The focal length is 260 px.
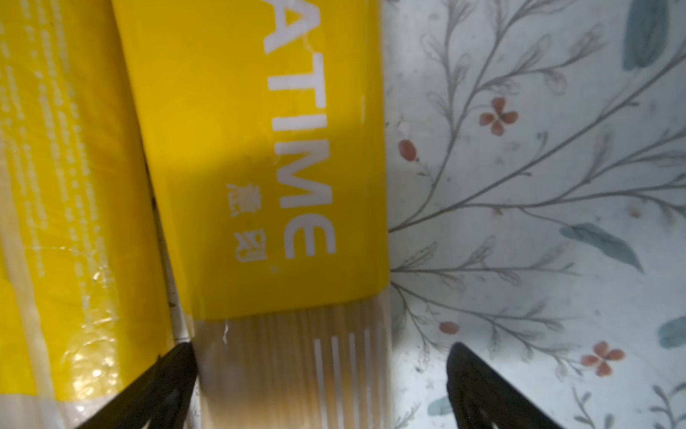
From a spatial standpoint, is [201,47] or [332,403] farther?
[332,403]

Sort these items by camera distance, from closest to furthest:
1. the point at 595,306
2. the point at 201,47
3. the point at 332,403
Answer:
the point at 201,47
the point at 332,403
the point at 595,306

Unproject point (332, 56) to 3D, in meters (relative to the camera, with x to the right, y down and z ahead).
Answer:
(-0.003, -0.041, 0.070)

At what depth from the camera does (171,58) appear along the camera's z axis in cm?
6.7

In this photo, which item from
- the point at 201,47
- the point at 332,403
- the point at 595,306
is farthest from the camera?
the point at 595,306

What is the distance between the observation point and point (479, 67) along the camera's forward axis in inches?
3.65

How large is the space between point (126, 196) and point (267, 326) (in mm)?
66

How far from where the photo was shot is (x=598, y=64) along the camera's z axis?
0.093 meters

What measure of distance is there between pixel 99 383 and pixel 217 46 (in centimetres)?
11.7

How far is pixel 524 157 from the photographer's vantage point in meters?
0.099

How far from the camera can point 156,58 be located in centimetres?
6.8

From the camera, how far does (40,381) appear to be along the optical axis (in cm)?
8.4

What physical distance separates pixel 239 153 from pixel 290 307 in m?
0.046

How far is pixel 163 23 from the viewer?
0.066 meters

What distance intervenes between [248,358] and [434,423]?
0.311 ft

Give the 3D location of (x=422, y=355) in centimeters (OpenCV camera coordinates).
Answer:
(3.4, 5.7, 11.4)

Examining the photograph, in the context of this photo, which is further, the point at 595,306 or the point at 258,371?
the point at 595,306

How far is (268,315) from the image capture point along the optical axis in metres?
0.079

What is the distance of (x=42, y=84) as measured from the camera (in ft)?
0.228

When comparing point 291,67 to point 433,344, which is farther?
point 433,344

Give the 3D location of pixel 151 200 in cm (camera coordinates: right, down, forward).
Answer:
(-7.9, -0.6, 9.9)

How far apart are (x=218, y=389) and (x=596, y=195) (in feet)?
0.483

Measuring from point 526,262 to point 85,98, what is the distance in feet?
0.542
